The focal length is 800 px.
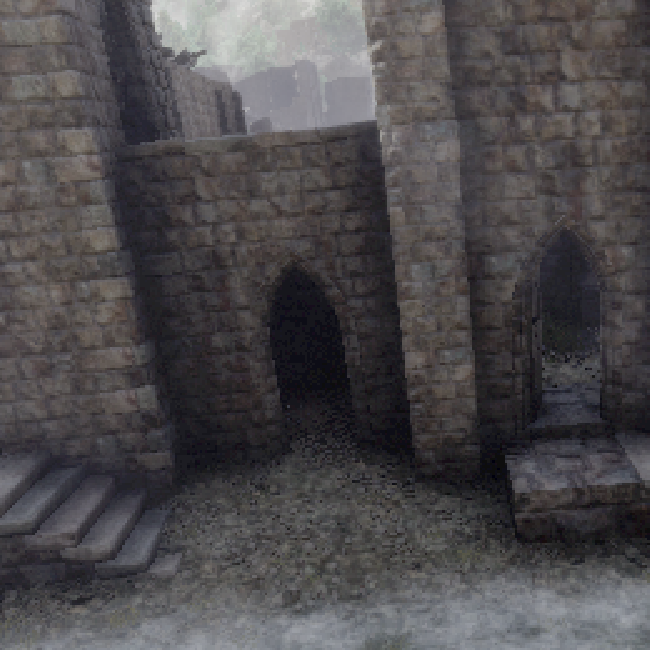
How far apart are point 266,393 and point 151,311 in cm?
267

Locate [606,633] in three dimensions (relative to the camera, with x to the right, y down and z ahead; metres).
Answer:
(4.36, 4.81, 11.37)

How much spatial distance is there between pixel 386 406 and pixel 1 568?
24.7 ft

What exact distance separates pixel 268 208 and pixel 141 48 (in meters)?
4.96

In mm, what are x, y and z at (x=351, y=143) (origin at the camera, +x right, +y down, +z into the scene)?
(637, -3249, 15714)

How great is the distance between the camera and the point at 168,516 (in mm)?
15611

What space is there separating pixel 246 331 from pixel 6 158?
4.86 metres

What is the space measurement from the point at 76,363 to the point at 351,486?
5533 mm

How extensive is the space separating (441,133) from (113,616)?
9.66 m

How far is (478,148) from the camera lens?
14.6 metres

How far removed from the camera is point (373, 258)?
16.1m

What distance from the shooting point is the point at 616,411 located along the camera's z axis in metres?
15.3

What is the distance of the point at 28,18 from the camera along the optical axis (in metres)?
14.7

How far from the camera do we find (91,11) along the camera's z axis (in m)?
16.2

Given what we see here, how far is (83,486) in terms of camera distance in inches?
626

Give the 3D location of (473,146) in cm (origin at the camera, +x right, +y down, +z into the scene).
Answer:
(275, -310, 1462)

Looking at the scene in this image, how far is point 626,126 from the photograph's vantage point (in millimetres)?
14190

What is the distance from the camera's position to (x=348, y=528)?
578 inches
